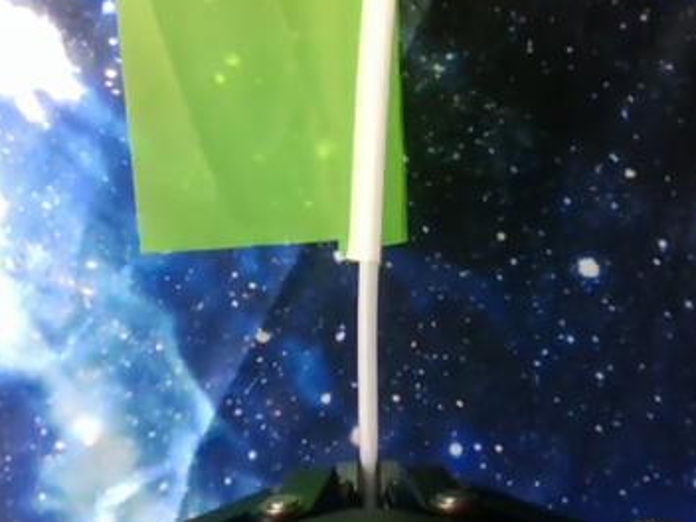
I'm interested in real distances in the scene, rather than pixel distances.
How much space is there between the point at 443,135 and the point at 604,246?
0.078 m

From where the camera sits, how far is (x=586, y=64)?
34.9 cm

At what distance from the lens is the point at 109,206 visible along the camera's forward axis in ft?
1.182

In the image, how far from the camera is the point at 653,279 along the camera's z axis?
13.96 inches

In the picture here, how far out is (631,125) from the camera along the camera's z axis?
13.79 inches

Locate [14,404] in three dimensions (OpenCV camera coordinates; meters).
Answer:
(-0.133, 0.057, 0.367)

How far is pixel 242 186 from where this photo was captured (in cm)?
35.8

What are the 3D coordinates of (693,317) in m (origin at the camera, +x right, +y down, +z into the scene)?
(0.138, 0.023, 0.355)

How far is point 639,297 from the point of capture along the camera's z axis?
0.355m

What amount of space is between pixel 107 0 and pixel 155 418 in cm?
16.7

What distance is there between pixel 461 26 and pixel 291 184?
0.303 feet

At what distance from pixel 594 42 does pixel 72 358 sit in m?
0.244

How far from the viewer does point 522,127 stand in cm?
35.2

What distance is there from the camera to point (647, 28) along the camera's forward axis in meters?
0.347

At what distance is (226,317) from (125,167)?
0.236ft

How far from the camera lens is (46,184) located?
14.20 inches

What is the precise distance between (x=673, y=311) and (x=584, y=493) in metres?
0.082

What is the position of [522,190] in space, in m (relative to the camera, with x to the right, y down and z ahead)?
(0.070, -0.028, 0.354)
